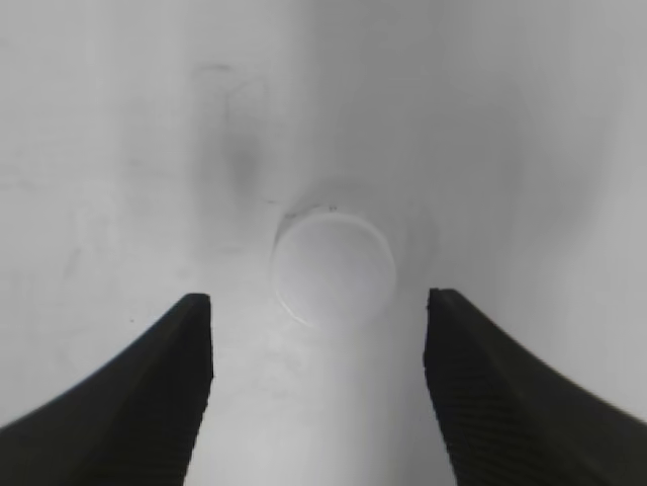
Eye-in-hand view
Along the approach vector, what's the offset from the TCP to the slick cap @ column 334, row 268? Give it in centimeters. 3.9cm
